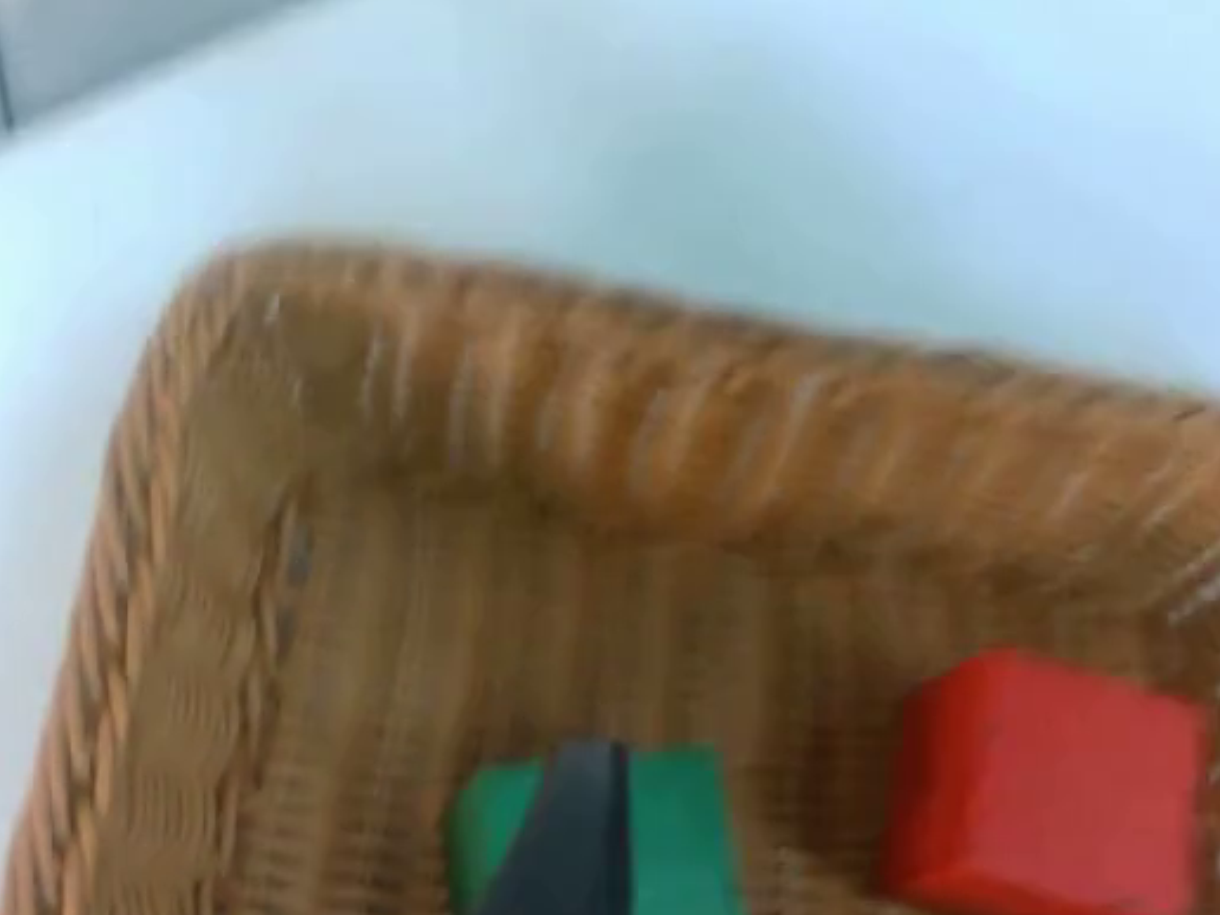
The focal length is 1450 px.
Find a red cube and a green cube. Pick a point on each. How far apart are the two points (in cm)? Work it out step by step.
Red cube: pixel (1043, 823), depth ≈ 29.8 cm
Green cube: pixel (686, 901), depth ≈ 27.8 cm
Gap across the image ≈ 7.5 cm
Depth gap = 29.8 - 27.8 = 2.0 cm
Total distance = √(gap across the image² + depth gap²) = √(7.5² + 2.0²) = 7.8 cm
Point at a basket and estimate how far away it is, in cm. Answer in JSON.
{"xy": [445, 518], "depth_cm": 35.1}
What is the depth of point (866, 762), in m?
0.351
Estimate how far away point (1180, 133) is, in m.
0.465
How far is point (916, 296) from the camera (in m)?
0.420
